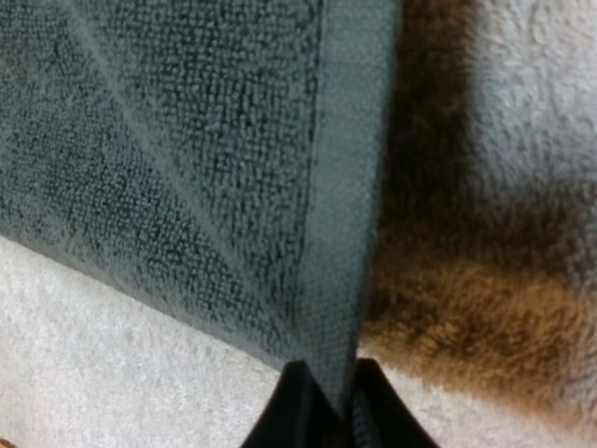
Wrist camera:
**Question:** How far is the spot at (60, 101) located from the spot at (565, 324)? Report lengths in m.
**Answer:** around 0.142 meters

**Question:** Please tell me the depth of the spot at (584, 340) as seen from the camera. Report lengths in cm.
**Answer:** around 11.2 centimeters

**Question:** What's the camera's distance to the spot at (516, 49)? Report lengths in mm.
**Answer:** around 99 millimeters

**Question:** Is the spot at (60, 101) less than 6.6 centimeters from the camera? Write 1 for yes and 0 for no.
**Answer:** 0

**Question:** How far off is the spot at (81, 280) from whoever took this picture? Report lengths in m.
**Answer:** around 0.194 meters

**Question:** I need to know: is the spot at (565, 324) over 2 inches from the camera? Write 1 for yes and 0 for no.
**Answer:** 1

